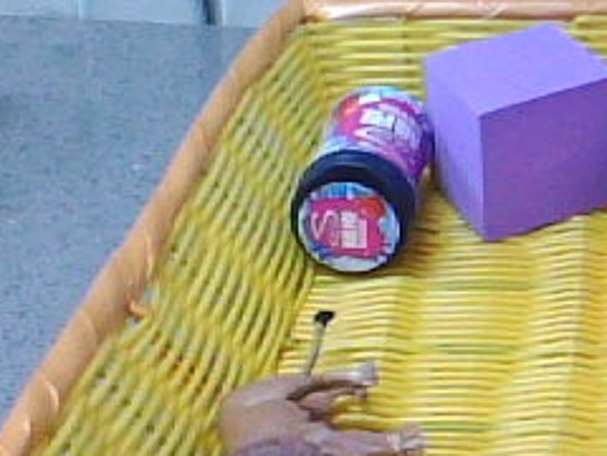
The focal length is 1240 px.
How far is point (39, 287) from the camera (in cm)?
52.0
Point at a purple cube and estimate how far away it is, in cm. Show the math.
Location: (524, 102)
Opposite edges: (505, 33), (550, 222)
Apparent size = √((550 - 505)² + (222 - 33)²) = 194 px
True size ≈ 8.1 cm
Depth = focal length · true size / apparent size = 1240 · 8.1 / 194 = 51.8 cm
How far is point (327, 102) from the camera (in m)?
0.560
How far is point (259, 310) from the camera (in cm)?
46.2
